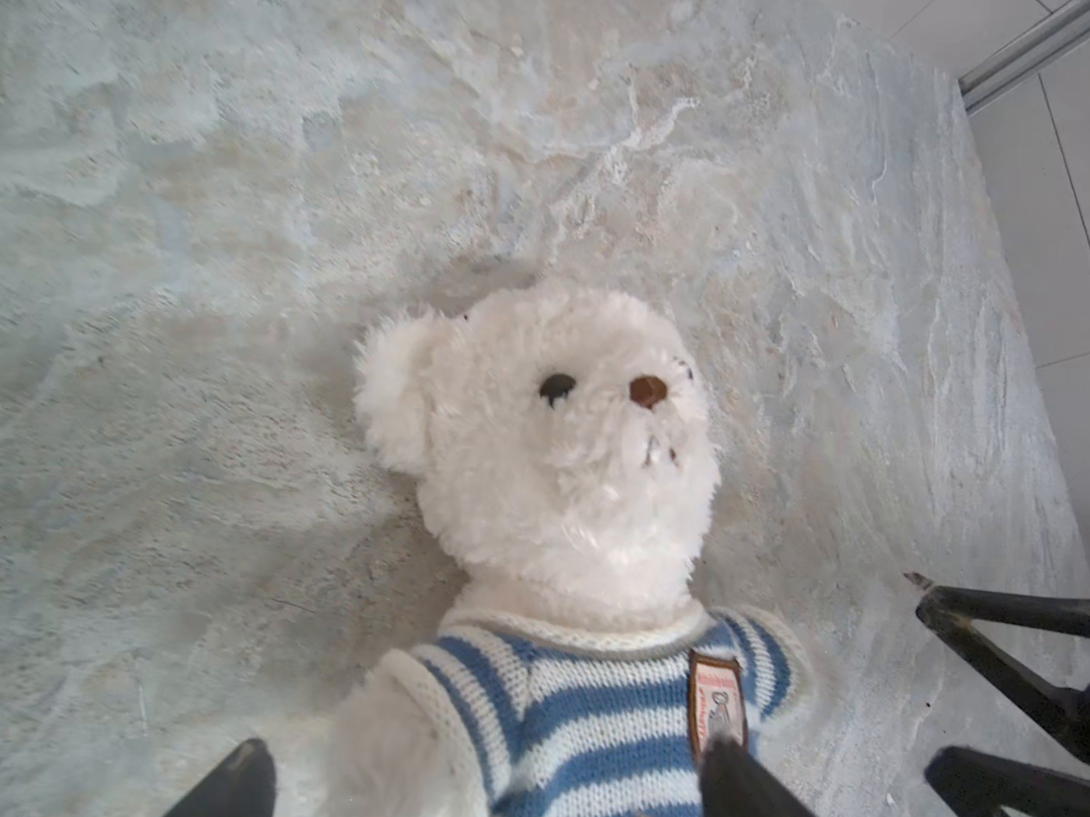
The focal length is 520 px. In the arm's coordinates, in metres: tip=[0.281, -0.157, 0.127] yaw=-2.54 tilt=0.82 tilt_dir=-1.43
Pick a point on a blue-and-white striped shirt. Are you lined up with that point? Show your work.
Blue-and-white striped shirt: pixel (579, 720)
Spot straight below the gripper: (405, 722)
Error right in the picture ≈ 0.051 m
Error up in the picture ≈ -0.003 m
Picture right, in the arm's axes = (cos(yaw), sin(yaw)) = (cos(-2.54), sin(-2.54)) = (-0.824, -0.566)
Picture up, in the arm's axes = (-sin(yaw), cos(yaw)) = (0.566, -0.824)
Move = error right * picture right + error up * picture up = 0.051 * (-0.824, -0.566) + (-0.003) * (0.566, -0.824) = (-0.044, -0.026) m
New position = tip + move = (0.281, -0.157) + (-0.044, -0.026) = (0.237, -0.183) m
Distance to move = sqrt((-0.044)^2 + (-0.026)^2) = 0.051 m
Lined up (within 0.02 m)? 0.051 >= 0.02, so no
